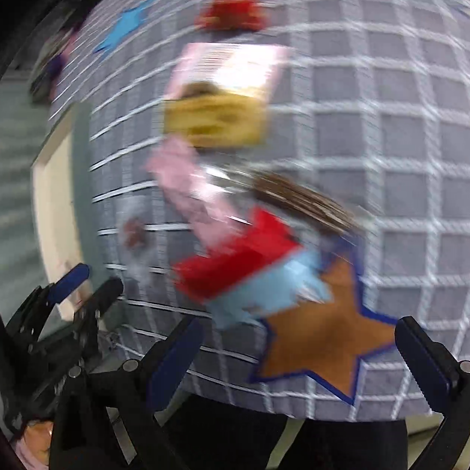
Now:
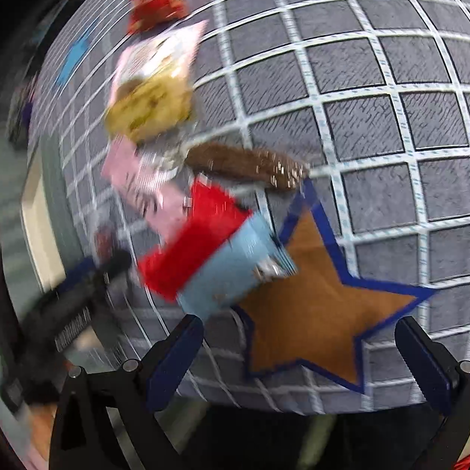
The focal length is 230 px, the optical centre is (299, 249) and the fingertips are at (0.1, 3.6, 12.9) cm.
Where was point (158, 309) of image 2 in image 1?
[177, 308]
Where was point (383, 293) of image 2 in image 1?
[388, 326]
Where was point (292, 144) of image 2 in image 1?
[345, 194]
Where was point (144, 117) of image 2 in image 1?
[210, 127]
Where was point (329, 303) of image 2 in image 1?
[344, 327]
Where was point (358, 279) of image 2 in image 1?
[373, 313]
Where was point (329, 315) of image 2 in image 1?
[341, 337]
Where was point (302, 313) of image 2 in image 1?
[319, 332]
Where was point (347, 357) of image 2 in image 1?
[347, 372]
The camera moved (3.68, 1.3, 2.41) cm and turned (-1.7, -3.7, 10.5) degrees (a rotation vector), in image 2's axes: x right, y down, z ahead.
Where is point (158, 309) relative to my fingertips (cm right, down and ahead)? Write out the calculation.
Match in image 1: (177, 308)
Lens distortion: too large to triangulate
Estimated depth ≈ 18.4 cm
Right of the camera ≈ -13.4 cm
Down from the camera ≈ 5.8 cm
From the fingertips = (right, down, depth) - fingertips = (-13.4, 5.8, 18.4) - (0.1, 3.6, 12.9) = (-13.5, 2.2, 5.5) cm
Would the fingertips close on that exact spot? no
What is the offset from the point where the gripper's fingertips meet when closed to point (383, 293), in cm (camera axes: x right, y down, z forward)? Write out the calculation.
Match in image 1: (388, 326)
Lens distortion: too large to triangulate
Estimated depth ≈ 13.2 cm
Right of the camera ≈ 5.1 cm
Down from the camera ≈ 2.7 cm
From the fingertips = (right, down, depth) - fingertips = (5.1, 2.7, 13.2) - (0.1, 3.6, 12.9) = (5.0, -0.9, 0.3) cm
Would the fingertips close on that exact spot? maybe
